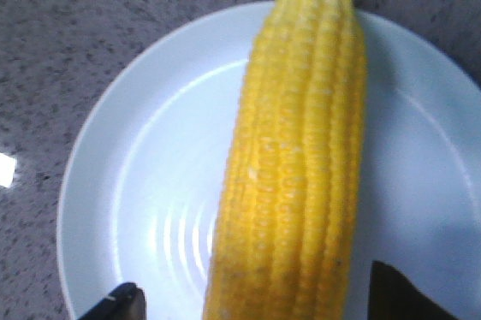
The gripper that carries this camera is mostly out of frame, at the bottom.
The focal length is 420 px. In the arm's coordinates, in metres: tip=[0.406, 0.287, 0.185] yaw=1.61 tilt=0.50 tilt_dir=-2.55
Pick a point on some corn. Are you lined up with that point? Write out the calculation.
Corn: pixel (283, 234)
Where the gripper would land: (275, 300)
Gap right in the picture ≈ 0.003 m
Gap up in the picture ≈ 0.021 m
Picture right, in the arm's axes = (cos(yaw), sin(yaw)) = (cos(1.61), sin(1.61)) = (-0.039, 0.999)
Picture up, in the arm's axes = (-sin(yaw), cos(yaw)) = (-0.999, -0.039)
Move = gap right * picture right + gap up * picture up = 0.003 * (-0.039, 0.999) + 0.021 * (-0.999, -0.039) = (-0.021, 0.002) m
New position = tip + move = (0.406, 0.287) + (-0.021, 0.002) = (0.385, 0.289) m
Length of the move = sqrt((-0.021)^2 + 0.002^2) = 0.021 m
Lined up (within 0.02 m)? 0.021 >= 0.02, so no
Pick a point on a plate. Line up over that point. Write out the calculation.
Plate: pixel (443, 203)
Where the gripper would land: (275, 300)
Gap right in the picture ≈ 0.055 m
Gap up in the picture ≈ 0.031 m
Picture right, in the arm's axes = (cos(yaw), sin(yaw)) = (cos(1.61), sin(1.61)) = (-0.039, 0.999)
Picture up, in the arm's axes = (-sin(yaw), cos(yaw)) = (-0.999, -0.039)
Move = gap right * picture right + gap up * picture up = 0.055 * (-0.039, 0.999) + 0.031 * (-0.999, -0.039) = (-0.033, 0.054) m
New position = tip + move = (0.406, 0.287) + (-0.033, 0.054) = (0.373, 0.341) m
Length of the move = sqrt((-0.033)^2 + 0.054^2) = 0.063 m
Already lined up (within 0.02 m)? 0.063 >= 0.02, so no
